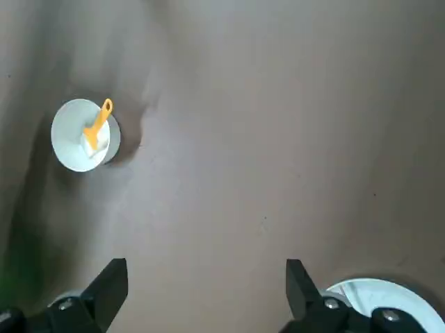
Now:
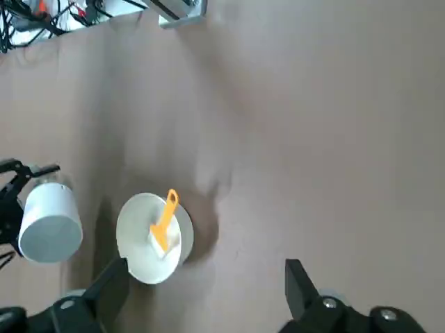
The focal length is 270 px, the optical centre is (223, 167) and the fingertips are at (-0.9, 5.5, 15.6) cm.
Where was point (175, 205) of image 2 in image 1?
[109, 113]
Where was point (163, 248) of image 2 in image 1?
[92, 149]
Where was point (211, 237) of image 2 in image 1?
[134, 145]
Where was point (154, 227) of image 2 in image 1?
[86, 130]
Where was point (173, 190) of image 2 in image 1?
[109, 100]
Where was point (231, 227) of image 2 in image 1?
[151, 139]
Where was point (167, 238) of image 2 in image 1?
[97, 141]
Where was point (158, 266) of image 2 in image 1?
[85, 161]
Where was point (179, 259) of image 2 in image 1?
[105, 156]
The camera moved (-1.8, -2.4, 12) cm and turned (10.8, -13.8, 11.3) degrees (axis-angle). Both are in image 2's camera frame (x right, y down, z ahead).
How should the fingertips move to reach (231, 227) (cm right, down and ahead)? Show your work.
In image 1: (151, 139)
Lens distortion: small
Without the rotation = (151, 139) rotated by (-10.8, 13.8, -11.3) degrees = (218, 198)
Disparity in y = 198 - 227 = -29 px
Pixels from centre = 198 - 167 = 31 px
Depth = (focal length × move down - pixels from centre × move ahead) / disparity = (270 × (-2.4) - 31 × 12) / (-29) = (-648 - 372) / (-29) = -1020 / (-29) = 35.2 cm
Right of the camera = (x - centre x) × depth / focal length = (231 - 223) × 35.2 / 270 = 1.0 cm
Down from the camera = (y - centre y) × depth / focal length = (227 - 167) × 35.2 / 270 = 7.8 cm
Offset = (right, down, depth) - fingertips = (1.0, 7.8, 35.2) - (-0.9, 5.5, 15.6) = (1.9, 2.3, 19.6) cm
Between the fingers? no
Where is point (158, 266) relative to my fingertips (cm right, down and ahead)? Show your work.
In image 1: (85, 161)
Lens distortion: small
Without the rotation = (85, 161) rotated by (-10.8, 13.8, -11.3) degrees = (163, 230)
Disparity in y = 230 - 266 = -36 px
Pixels from centre = 230 - 167 = 63 px
Depth = (focal length × move down - pixels from centre × move ahead) / disparity = (270 × (-2.4) - 63 × 12) / (-36) = (-648 - 756) / (-36) = -1404 / (-36) = 39.0 cm
Right of the camera = (x - centre x) × depth / focal length = (158 - 223) × 39.0 / 270 = -9.4 cm
Down from the camera = (y - centre y) × depth / focal length = (266 - 167) × 39.0 / 270 = 14.3 cm
Offset = (right, down, depth) - fingertips = (-9.4, 14.3, 39.0) - (-0.9, 5.5, 15.6) = (-8.5, 8.8, 23.4) cm
Between the fingers? no
